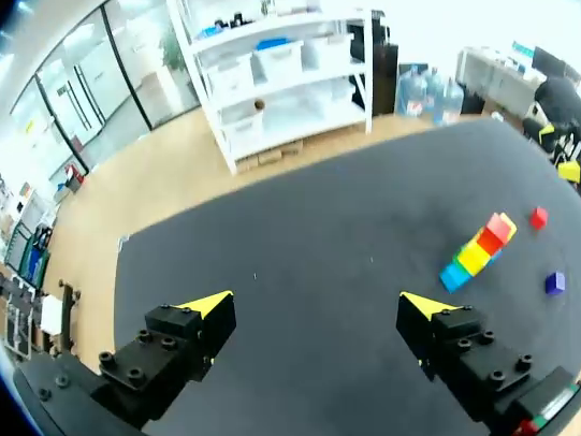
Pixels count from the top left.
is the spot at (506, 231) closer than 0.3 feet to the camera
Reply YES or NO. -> NO.
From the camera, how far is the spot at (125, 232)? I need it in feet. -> From the viewpoint of this photo, the spot at (125, 232) is 5.2 feet away.
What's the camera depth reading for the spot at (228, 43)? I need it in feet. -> Looking through the camera, the spot at (228, 43) is about 4.1 feet away.
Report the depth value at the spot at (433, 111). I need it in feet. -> From where the picture was taken, the spot at (433, 111) is about 5.2 feet away.
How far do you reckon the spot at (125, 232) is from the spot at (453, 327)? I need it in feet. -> The spot at (125, 232) and the spot at (453, 327) sit about 7.1 feet from each other.
